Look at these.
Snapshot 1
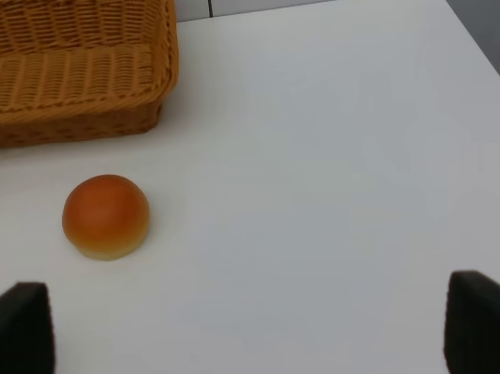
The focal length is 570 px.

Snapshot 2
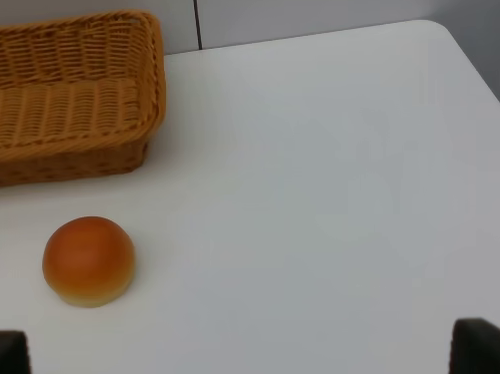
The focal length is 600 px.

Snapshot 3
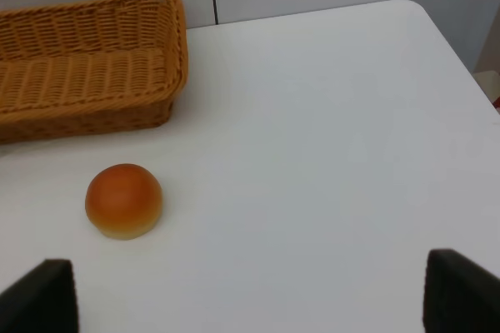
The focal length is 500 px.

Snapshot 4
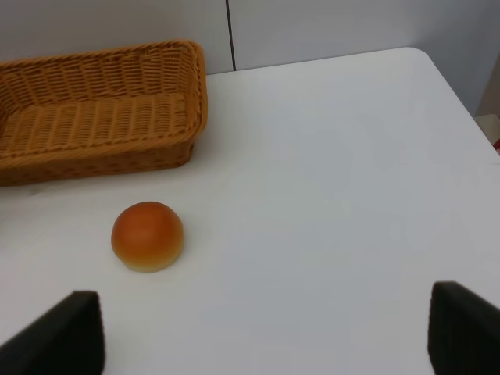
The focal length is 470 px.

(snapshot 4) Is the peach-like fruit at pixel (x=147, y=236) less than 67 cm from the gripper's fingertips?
yes
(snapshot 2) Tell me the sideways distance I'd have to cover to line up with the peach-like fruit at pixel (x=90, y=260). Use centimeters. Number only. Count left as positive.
+9.3
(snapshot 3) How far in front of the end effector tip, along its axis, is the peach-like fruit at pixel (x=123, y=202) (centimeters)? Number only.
27.6
